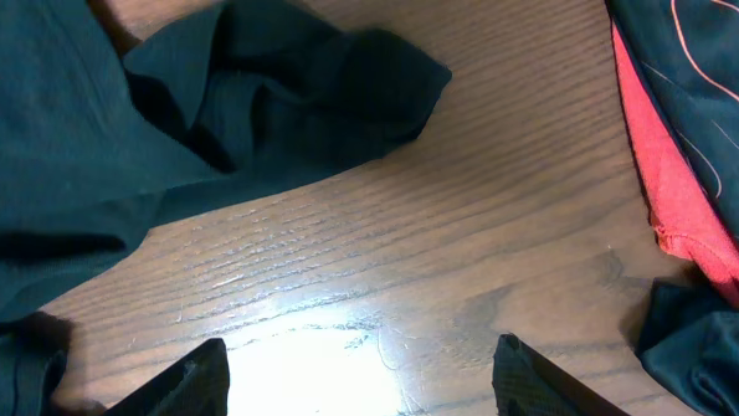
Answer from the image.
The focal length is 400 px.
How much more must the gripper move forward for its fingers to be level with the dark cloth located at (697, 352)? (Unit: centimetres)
Around 8.0 cm
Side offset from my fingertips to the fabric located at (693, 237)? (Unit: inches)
Right 6.3 in
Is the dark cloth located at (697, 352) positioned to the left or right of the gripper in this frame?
Right
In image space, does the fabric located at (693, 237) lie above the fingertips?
Yes
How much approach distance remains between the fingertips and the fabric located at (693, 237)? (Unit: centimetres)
Around 10.1 cm
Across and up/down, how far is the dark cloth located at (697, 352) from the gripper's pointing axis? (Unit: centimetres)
Right 16.5 cm / down 6.7 cm
